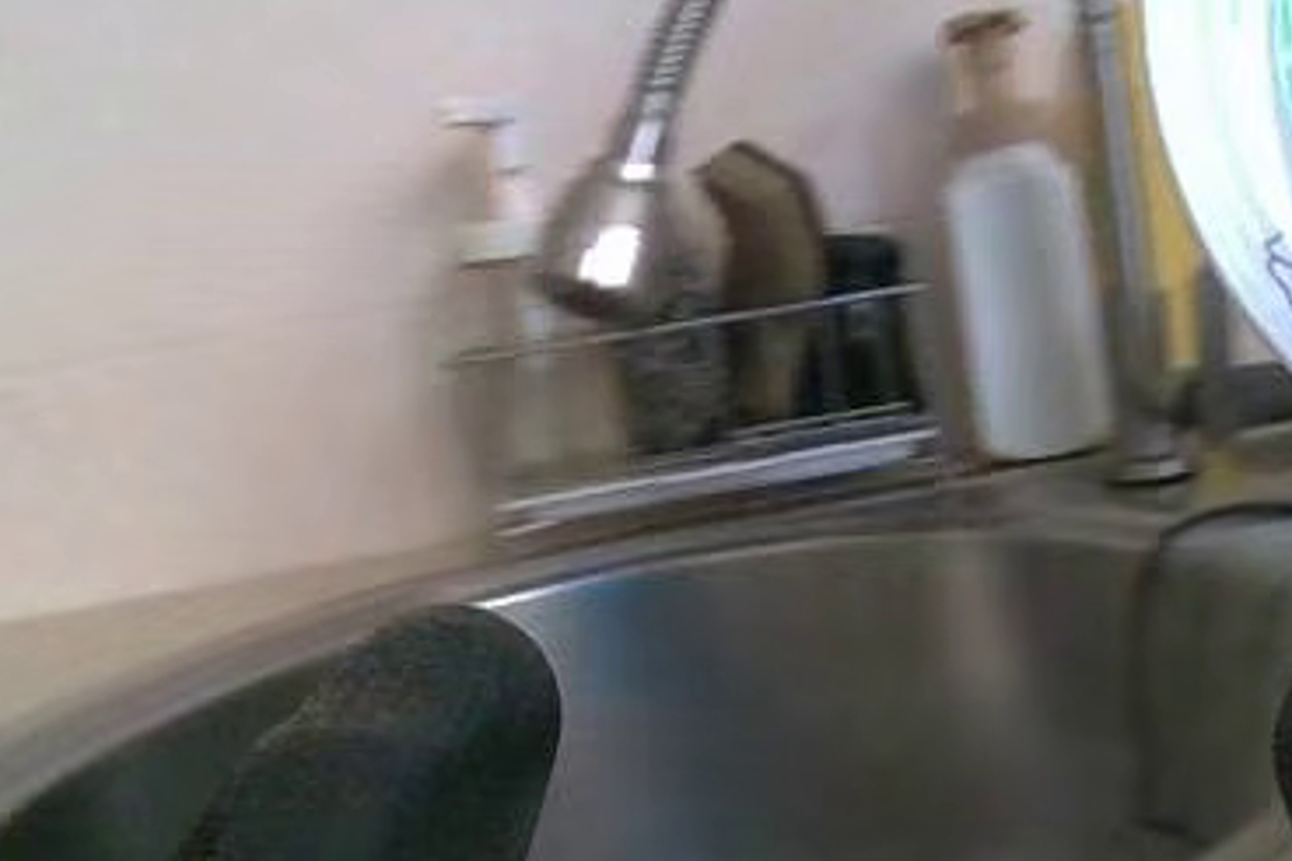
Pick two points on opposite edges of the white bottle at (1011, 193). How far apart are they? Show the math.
True span ≈ 19.5 cm
Edges: (984, 11), (1051, 458)
Apparent span = √((1051 − 984)² + (458 − 11)²) = 452 px
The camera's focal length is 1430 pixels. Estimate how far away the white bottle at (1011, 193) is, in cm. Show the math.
Depth = focal length × true span / apparent span = 1430 × 19.5 / 452 = 61.7 cm
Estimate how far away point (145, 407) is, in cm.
65.6
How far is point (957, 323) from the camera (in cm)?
66.6
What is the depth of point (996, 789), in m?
0.565
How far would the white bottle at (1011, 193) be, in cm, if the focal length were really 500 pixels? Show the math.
Depth = focal length × true span / apparent span = 500 × 19.5 / 452 = 21.6 cm
